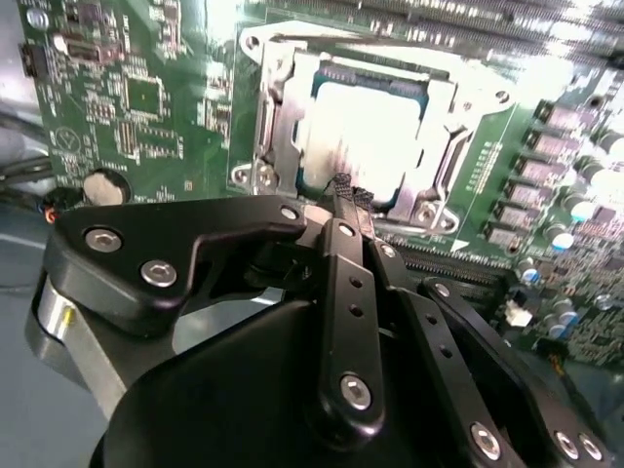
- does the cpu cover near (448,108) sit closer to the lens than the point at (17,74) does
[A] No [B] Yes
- [B] Yes
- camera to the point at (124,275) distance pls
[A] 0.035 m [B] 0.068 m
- [B] 0.068 m
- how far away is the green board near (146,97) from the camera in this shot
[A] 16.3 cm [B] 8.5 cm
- [A] 16.3 cm
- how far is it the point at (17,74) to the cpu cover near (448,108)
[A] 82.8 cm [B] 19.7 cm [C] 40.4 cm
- [B] 19.7 cm
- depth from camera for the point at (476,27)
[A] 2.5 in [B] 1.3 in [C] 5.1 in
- [C] 5.1 in
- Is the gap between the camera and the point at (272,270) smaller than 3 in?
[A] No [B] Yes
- [A] No
